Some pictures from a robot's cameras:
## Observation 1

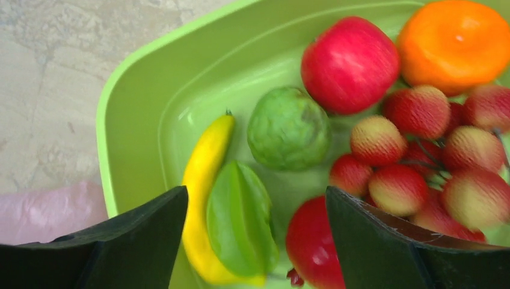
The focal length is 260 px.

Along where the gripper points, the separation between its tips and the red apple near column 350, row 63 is 9 cm.
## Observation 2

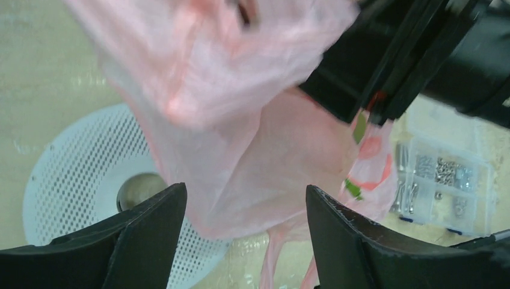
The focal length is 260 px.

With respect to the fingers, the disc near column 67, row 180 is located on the left.
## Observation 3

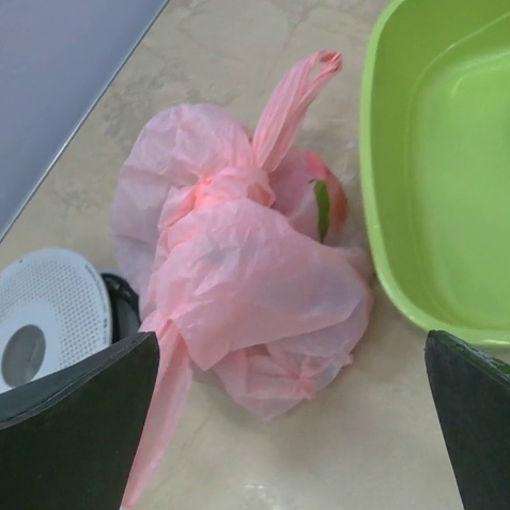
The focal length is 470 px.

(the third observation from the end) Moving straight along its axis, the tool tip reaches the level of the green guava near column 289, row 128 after 6 cm.
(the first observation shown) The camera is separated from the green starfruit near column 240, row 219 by 21 cm.
